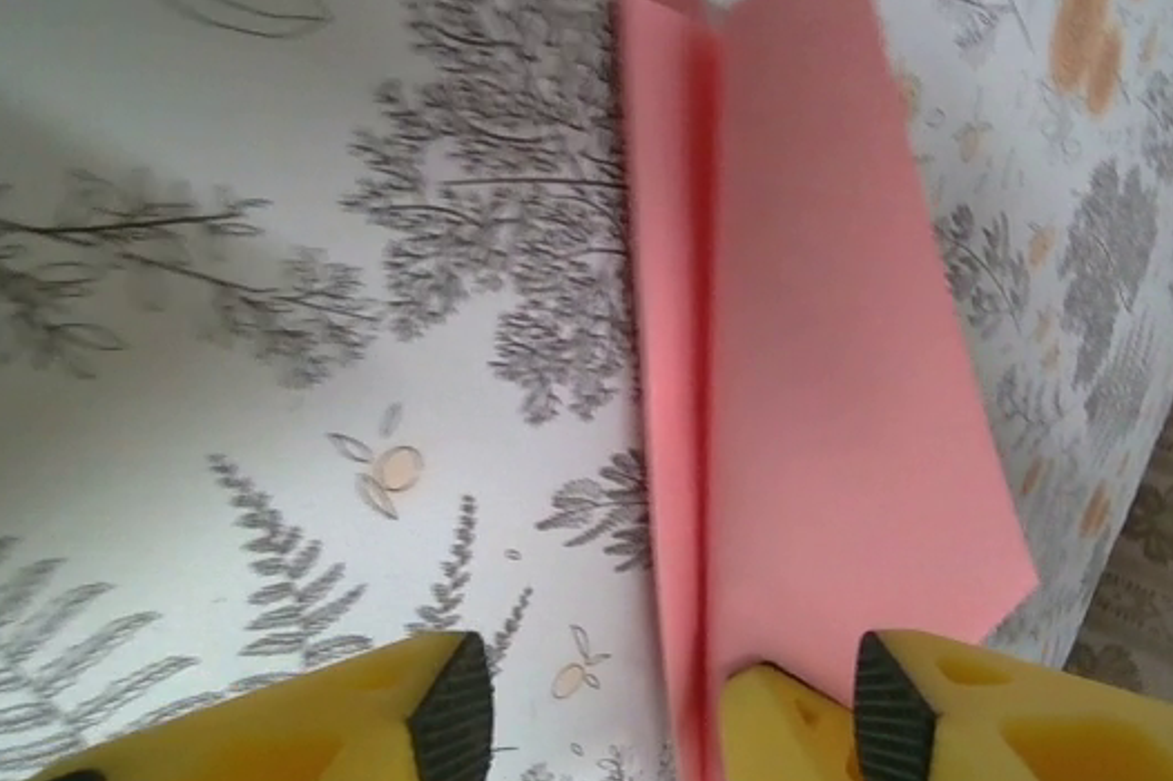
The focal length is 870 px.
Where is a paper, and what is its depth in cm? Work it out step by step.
Location: (823, 471)
Endpoints: (645, 419), (976, 387)
Apparent span = √((976 − 645)² + (419 − 387)²) = 333 px
Physical span ≈ 6.0 cm
Distance from the camera = focal length × physical span / apparent span = 870 × 6.0 / 333 = 15.7 cm
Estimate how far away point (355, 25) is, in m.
0.105
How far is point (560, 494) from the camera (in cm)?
16.0
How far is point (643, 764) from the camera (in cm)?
21.4
